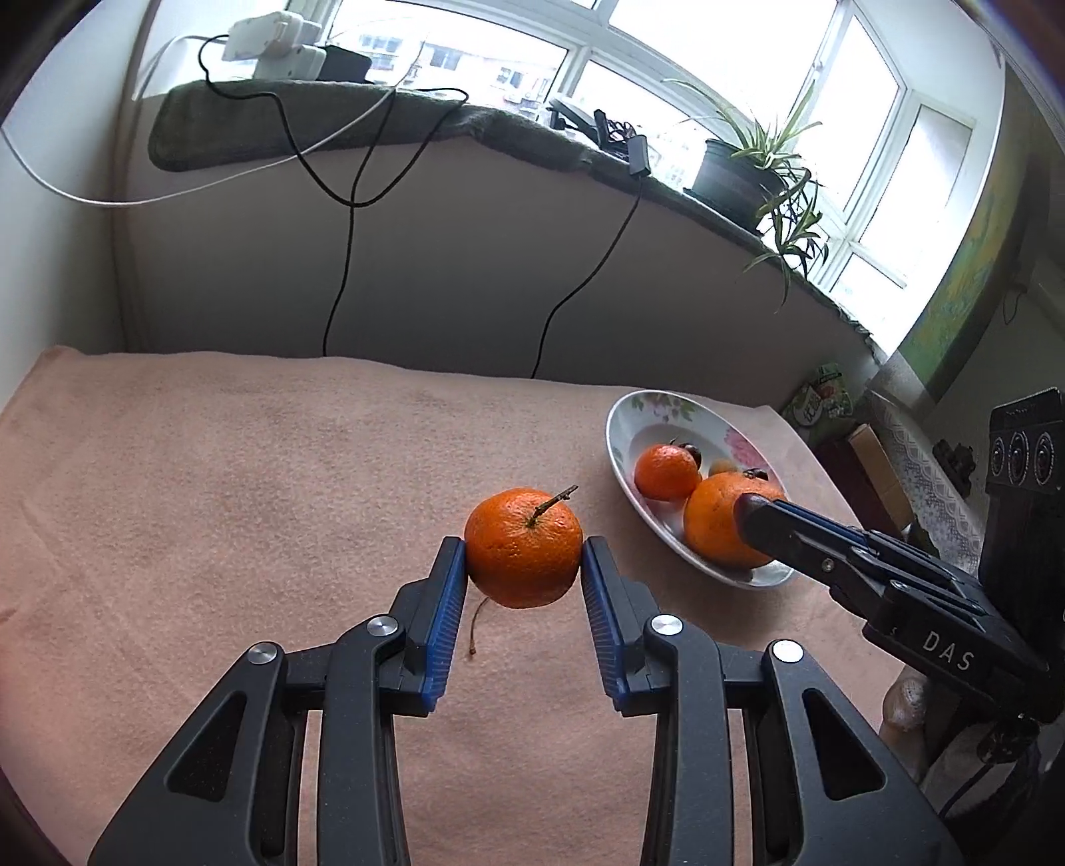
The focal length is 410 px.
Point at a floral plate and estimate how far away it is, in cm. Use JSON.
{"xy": [641, 419], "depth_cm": 30.2}
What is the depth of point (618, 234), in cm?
39.9
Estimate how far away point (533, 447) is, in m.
0.270
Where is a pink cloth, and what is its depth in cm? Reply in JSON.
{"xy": [190, 509], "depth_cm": 14.8}
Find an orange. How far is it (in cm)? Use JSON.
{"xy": [523, 536], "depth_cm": 10.9}
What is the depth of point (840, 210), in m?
1.277
